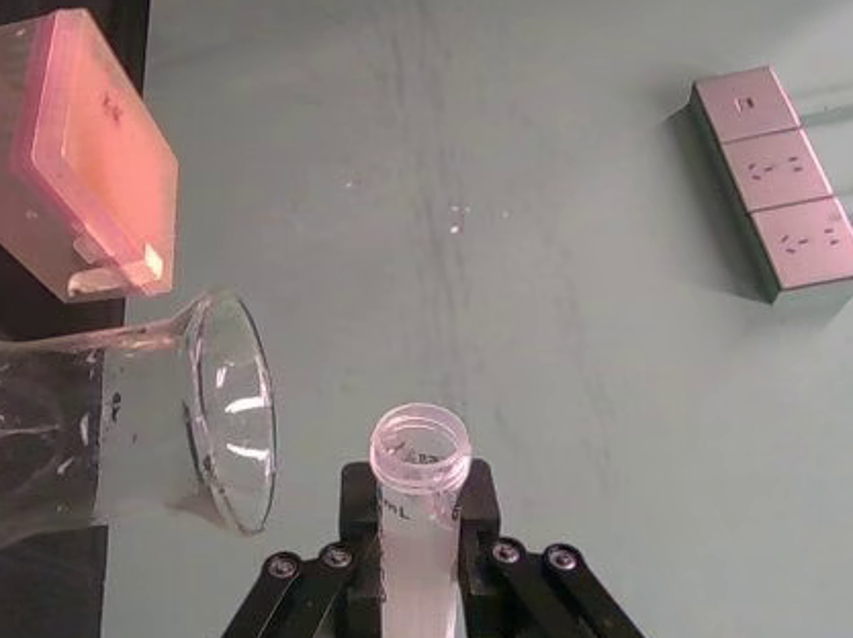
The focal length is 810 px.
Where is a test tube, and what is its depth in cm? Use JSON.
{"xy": [420, 452], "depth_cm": 15.0}
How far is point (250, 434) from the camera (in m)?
0.160
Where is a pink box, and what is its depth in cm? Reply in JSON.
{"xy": [52, 152], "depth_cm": 30.8}
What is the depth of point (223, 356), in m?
0.157
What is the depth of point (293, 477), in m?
0.755
